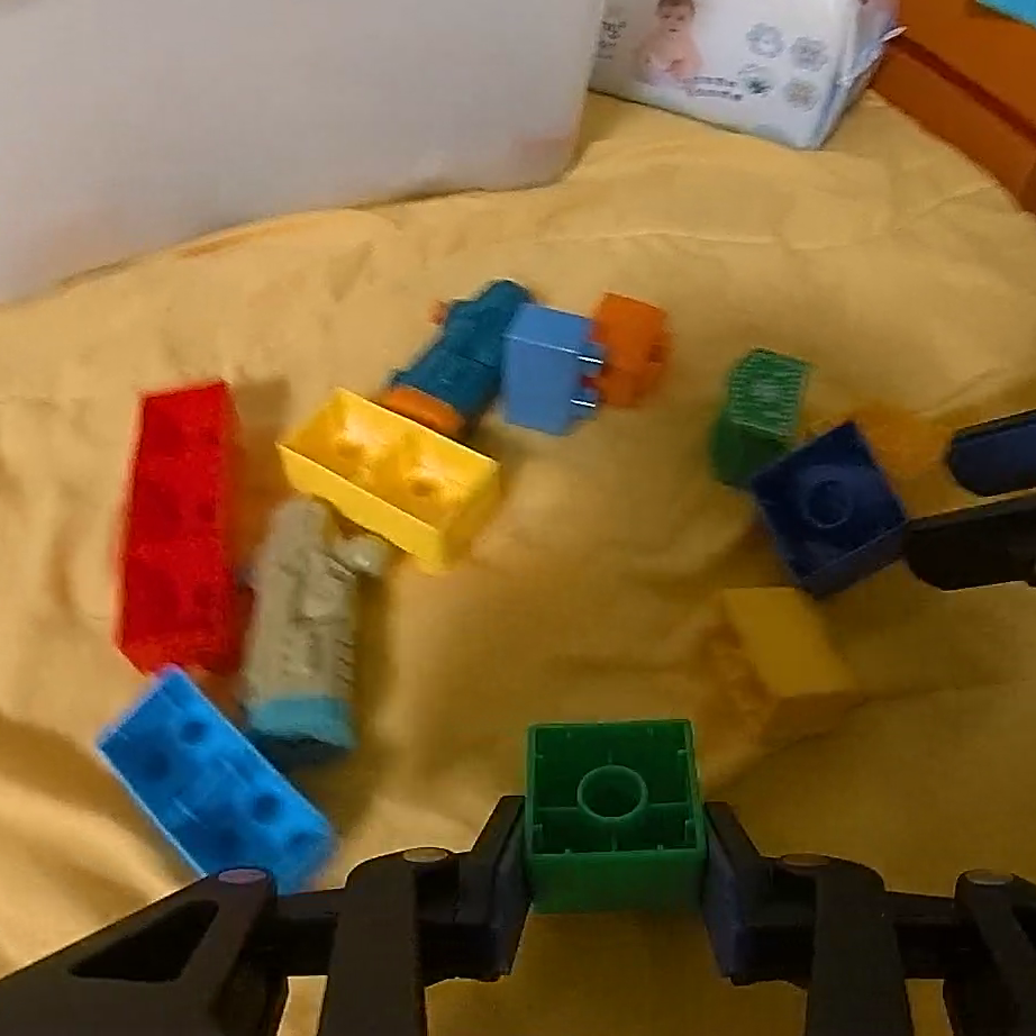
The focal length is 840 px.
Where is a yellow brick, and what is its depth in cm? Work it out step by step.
Position in the image: (411, 485)
Edges: (358, 525), (417, 422)
Span in the image = √((417 − 358)² + (525 − 422)²) = 119 px
Real span ≈ 2.8 cm
Depth = focal length × real span ÷ span in the image = 840 × 2.8 ÷ 119 = 19.8 cm
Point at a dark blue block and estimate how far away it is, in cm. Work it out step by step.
Position in the image: (836, 520)
Edges: (796, 449), (865, 576)
Span in the image = √((865 − 796)² + (576 − 449)²) = 145 px
Real span ≈ 3.5 cm
Depth = focal length × real span ÷ span in the image = 840 × 3.5 ÷ 145 = 20.3 cm
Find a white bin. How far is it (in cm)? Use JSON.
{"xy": [199, 34], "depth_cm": 18.1}
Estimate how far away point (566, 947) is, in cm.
15.4
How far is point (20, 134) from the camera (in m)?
0.178
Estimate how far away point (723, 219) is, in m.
0.286
